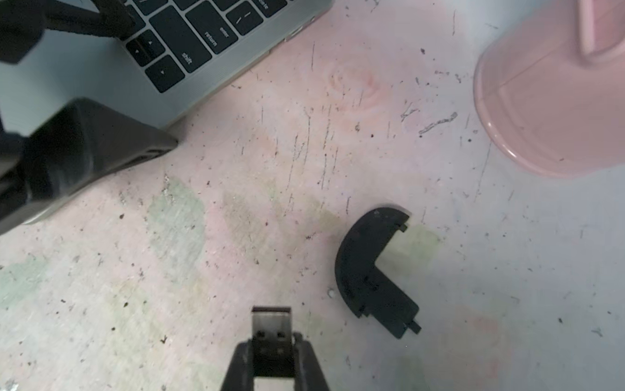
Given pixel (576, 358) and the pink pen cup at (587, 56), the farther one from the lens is pixel (576, 358).
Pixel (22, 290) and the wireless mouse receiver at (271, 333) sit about 13.9cm from each other.
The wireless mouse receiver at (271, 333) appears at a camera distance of 9.7cm.
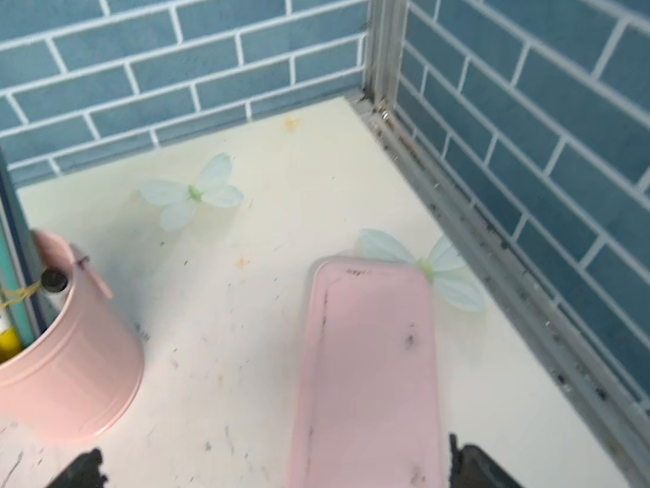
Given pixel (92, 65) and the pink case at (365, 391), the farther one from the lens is pixel (92, 65).
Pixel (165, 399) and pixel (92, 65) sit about 32.4cm from each other.
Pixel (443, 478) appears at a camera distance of 24.7cm.
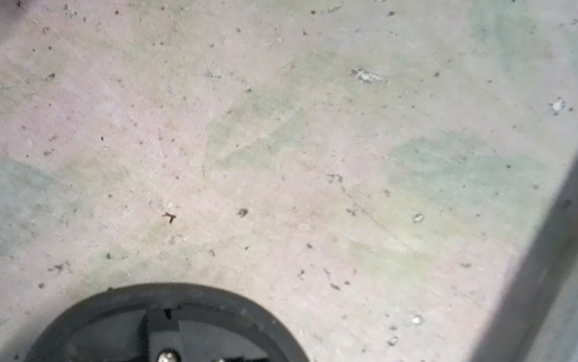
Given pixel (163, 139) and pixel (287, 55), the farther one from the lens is pixel (287, 55).
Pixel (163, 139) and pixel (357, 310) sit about 6.7cm from each other.
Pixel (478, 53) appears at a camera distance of 17.5cm.
